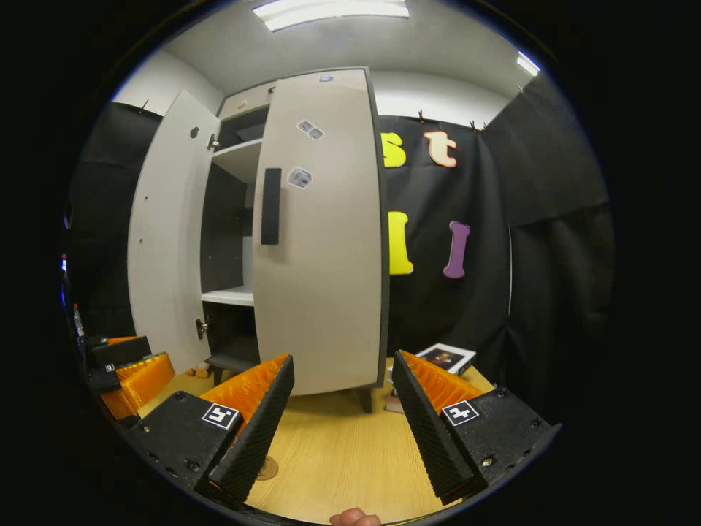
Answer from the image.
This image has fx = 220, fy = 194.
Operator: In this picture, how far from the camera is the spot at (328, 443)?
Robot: 27.8 centimeters
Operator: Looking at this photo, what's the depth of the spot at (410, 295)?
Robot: 93.5 centimeters
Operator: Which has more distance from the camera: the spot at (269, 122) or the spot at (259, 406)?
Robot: the spot at (269, 122)
